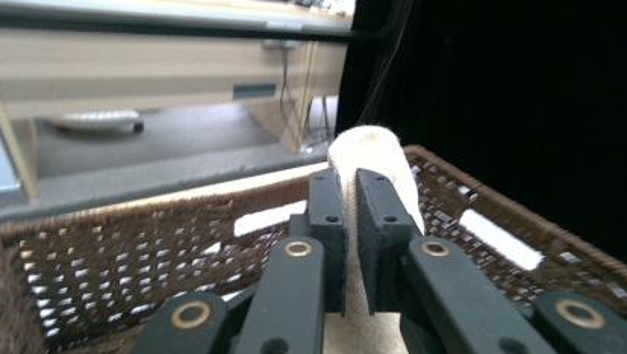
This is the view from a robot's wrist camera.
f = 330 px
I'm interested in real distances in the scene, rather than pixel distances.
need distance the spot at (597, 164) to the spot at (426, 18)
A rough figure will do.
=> About 84 cm
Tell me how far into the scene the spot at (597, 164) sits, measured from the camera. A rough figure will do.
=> About 105 cm
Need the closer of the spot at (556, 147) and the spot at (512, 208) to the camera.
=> The spot at (512, 208)
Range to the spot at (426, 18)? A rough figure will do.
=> About 140 cm
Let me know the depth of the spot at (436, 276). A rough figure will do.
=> About 6 cm
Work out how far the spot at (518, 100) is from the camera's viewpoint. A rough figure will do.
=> About 122 cm
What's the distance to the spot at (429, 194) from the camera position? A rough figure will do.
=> About 38 cm
